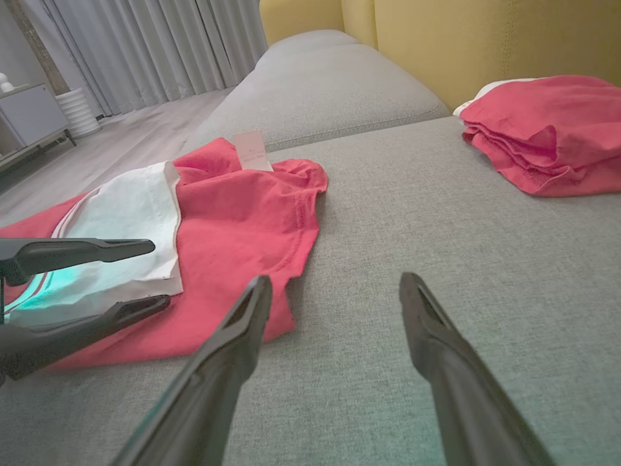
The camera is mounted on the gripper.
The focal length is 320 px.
What is the depth value of the spot at pixel (383, 404)? Say it as you would aloud.
One hundred thirty-four millimetres
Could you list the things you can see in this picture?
There are gripper fingers, two bundles of red and white fabric, a grey and yellow sofa, grey curtains, a cabinet, a white ribbed pot and a wooden floor.
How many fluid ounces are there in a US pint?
There are 16 US fluid ounces in a US pint.
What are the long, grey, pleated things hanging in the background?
Curtains
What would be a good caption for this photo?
Robot grippers reach over a sofa where red and white cloth lies.
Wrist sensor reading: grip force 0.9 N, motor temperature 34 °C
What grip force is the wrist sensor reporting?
0.9 N
